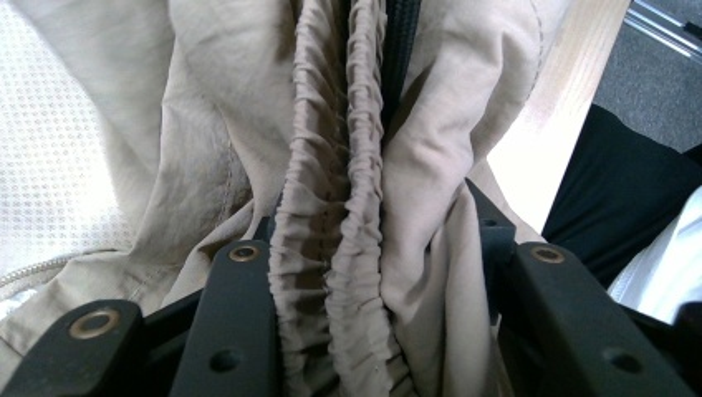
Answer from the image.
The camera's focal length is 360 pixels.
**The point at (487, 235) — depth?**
approximately 76 millimeters

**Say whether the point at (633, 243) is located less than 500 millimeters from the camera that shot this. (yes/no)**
yes

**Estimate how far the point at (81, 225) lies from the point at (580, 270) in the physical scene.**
approximately 184 millimeters

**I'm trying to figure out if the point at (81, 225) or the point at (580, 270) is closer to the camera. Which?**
the point at (580, 270)

